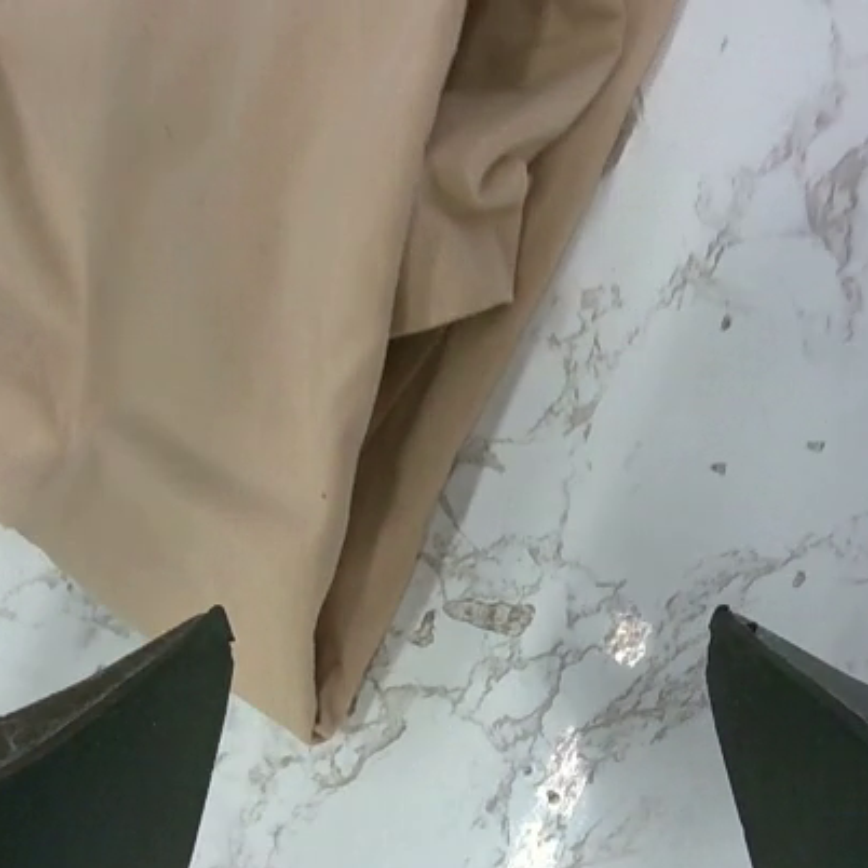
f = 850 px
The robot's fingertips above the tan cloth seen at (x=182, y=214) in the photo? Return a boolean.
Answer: false
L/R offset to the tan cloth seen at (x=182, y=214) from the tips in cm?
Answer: 8.5 centimeters to the left
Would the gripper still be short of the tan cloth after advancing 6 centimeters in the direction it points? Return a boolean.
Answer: true
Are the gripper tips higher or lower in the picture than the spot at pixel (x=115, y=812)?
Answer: higher
